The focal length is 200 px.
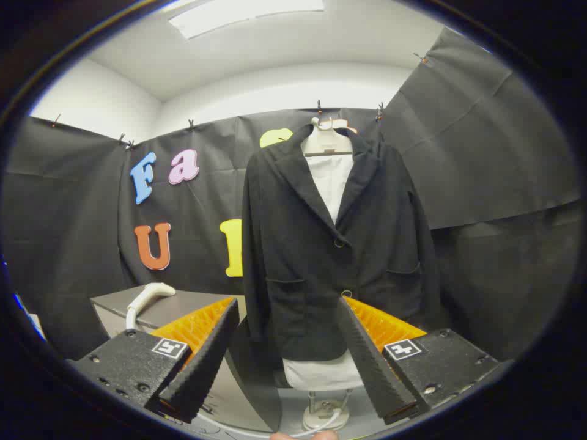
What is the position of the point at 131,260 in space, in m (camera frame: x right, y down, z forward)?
(-0.962, 0.270, 0.839)

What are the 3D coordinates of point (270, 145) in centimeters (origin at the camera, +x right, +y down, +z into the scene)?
(-6.4, -23.8, 51.2)

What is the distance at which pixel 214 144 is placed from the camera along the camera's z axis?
95.4 centimetres

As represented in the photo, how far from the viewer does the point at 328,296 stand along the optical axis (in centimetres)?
37.4

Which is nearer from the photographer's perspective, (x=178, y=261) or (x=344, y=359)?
(x=344, y=359)

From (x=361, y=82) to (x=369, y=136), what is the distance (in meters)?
0.677

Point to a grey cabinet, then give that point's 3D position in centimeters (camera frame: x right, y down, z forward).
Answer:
(166, 308), at (-36.2, 28.7, 41.4)

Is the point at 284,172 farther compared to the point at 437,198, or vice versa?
the point at 437,198

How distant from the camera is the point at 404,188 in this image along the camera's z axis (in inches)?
16.48

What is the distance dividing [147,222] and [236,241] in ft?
1.900

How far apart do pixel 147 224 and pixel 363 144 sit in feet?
3.730

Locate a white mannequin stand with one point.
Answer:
[326, 415]

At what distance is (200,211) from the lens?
3.011 feet

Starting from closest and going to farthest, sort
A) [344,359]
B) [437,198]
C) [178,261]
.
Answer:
[344,359], [437,198], [178,261]

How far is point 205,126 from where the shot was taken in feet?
3.150

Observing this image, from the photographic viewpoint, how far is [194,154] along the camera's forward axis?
94.4 cm

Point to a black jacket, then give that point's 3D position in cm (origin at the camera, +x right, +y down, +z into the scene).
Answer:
(334, 244), at (8.3, 5.8, 39.7)

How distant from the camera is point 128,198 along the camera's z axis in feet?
2.901

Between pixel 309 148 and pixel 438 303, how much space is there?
59.6cm

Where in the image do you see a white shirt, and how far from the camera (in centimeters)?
(332,180), 44.9 centimeters

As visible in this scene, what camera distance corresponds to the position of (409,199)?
0.411m
